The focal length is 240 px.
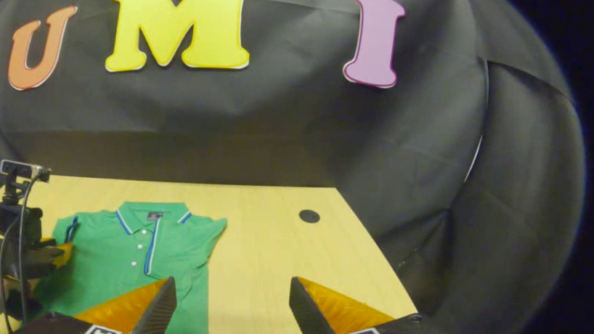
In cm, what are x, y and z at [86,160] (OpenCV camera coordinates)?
(-56.7, -3.4, 44.2)

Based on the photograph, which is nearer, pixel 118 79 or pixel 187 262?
pixel 187 262

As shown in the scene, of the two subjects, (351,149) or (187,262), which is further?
(351,149)

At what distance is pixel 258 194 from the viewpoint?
61.2 cm

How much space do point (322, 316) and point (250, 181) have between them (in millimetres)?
559

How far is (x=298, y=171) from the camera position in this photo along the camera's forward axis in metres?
0.648

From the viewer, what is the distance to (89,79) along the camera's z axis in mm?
352

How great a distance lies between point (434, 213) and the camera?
0.710 m

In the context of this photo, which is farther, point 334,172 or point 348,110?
point 334,172

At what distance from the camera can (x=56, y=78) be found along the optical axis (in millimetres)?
307

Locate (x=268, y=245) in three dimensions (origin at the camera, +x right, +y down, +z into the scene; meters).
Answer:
(-0.053, 0.179, 0.446)

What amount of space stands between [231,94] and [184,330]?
1.673 feet

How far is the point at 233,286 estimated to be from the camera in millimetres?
330

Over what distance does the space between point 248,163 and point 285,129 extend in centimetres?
14.1

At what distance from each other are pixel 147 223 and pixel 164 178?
0.194 m

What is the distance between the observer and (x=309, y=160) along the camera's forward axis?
2.062 feet

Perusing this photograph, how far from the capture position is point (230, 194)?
0.583 m
